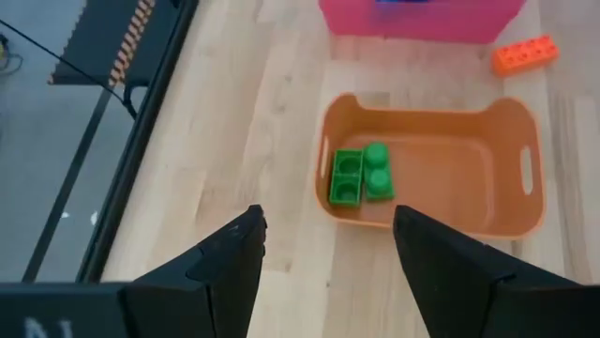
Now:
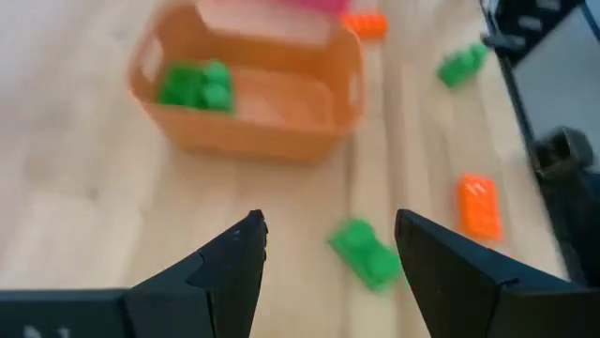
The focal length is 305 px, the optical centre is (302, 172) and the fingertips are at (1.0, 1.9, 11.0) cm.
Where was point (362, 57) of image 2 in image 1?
[536, 126]
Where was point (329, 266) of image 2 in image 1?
out of view
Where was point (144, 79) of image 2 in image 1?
[321, 179]
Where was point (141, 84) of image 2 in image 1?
[319, 187]
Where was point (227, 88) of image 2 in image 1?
[387, 169]
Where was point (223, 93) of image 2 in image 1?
[385, 178]
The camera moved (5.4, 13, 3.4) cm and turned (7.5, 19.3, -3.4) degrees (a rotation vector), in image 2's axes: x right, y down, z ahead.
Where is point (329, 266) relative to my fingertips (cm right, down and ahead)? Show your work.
In image 1: out of view, so can't triangulate
Estimated depth ≈ 27.7 cm
Right of the camera = (x - centre x) * depth / focal length = (329 - 302) * 27.7 / 305 = 2.5 cm
Down from the camera = (y - centre y) * depth / focal length = (266 - 172) * 27.7 / 305 = 8.5 cm
Offset = (right, down, depth) - fingertips = (2.5, 8.5, 27.7) - (1.0, 1.9, 11.0) = (1.5, 6.6, 16.7) cm
Would closing now pinch that exact spot? no
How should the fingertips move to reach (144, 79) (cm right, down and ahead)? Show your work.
In image 1: (321, 179)
Lens distortion: small
Corrected for the turn = (321, 179) rotated by (-7.5, -19.3, 3.4) degrees = (214, 219)
Shift in y = 219 - 79 = 140 px
Pixels from centre = 219 - 172 = 47 px
Depth = (focal length * move down - pixels from centre * move ahead) / shift = (305 * 13 - 47 * 3.4) / 140 = (3965 - 159.8) / 140 = 3805.2 / 140 = 27.2 cm
Right of the camera ≈ -14.3 cm
Down from the camera ≈ -8.3 cm
Offset = (right, down, depth) - fingertips = (-14.3, -8.3, 27.2) - (1.0, 1.9, 11.0) = (-15.3, -10.2, 16.2) cm
Would closing now pinch that exact spot? no
